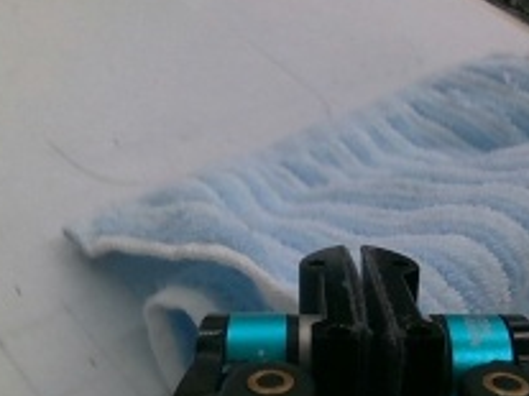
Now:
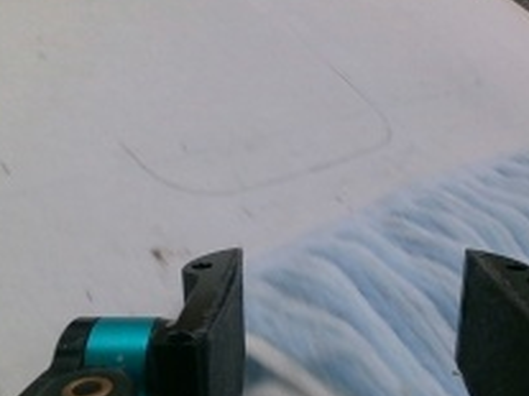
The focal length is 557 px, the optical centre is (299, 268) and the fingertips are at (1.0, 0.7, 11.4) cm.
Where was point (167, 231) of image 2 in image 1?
[98, 222]
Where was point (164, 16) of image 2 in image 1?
[94, 19]
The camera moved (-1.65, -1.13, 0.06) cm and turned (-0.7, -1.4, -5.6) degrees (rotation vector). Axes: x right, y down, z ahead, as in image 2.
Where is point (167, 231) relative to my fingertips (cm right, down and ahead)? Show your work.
Match in image 1: (98, 222)
Lens distortion: small
Without the rotation = (98, 222) rotated by (0.7, 1.4, 5.6) degrees = (119, 197)
Parallax in x = 119 − 167 = -48 px
Pixels from centre = 119 − 299 = -180 px
Depth = (focal length × move right − pixels from centre × move ahead) ÷ parallax = (557 × (-1.65) − (-180) × 0.06) ÷ (-48) = (-919.05 − (-10.8)) ÷ (-48) = -908.25 ÷ (-48) = 18.9 cm
Right of the camera = (x − centre x) × depth ÷ focal length = (167 − 299) × 18.9 ÷ 557 = -4.5 cm
Down from the camera = (y − centre y) × depth ÷ focal length = (231 − 268) × 18.9 ÷ 557 = -1.3 cm
From the fingertips = (right, down, depth) − fingertips = (-4.5, -1.3, 18.9) − (1.0, 0.7, 11.4) = (-5.5, -2.0, 7.5) cm
If I closed now, would that point be between the fingertips? no
